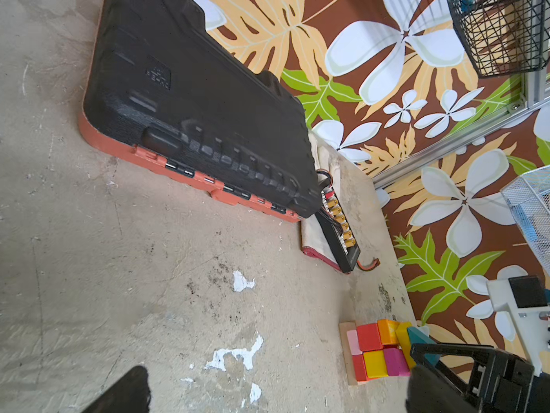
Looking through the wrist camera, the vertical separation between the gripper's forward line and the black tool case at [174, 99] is eighty-two millimetres up.
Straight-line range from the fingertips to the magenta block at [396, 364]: two hundred eighty-five millimetres.
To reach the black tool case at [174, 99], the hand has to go left.
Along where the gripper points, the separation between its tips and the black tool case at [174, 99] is one hundred seventy-nine millimetres.
